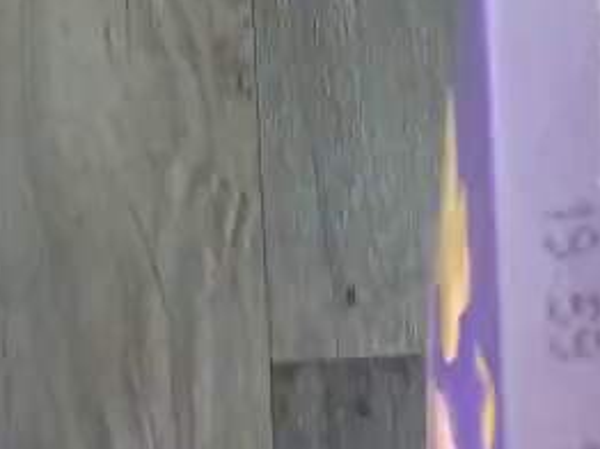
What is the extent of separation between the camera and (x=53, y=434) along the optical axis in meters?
0.520

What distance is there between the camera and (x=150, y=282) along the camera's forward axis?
522mm

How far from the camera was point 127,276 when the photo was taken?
20.56 inches

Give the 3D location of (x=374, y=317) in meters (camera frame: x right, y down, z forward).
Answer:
(0.028, 0.035, 0.522)

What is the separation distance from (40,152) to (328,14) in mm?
121

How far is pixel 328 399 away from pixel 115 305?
8.7cm

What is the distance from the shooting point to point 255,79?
525 millimetres

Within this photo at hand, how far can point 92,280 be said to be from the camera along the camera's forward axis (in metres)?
0.522

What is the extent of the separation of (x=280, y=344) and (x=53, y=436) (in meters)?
0.090

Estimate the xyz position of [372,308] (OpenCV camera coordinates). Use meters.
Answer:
(0.027, 0.032, 0.522)

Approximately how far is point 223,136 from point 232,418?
0.106 meters

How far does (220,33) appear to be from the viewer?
52.5 cm

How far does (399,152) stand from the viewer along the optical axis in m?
0.524

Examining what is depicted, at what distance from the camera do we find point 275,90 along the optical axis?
0.525m

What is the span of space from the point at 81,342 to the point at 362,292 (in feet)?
0.351

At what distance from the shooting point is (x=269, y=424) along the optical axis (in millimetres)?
520

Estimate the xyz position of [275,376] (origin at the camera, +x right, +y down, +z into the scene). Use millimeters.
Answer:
(-9, 57, 521)

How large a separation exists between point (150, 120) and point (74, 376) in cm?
10.0
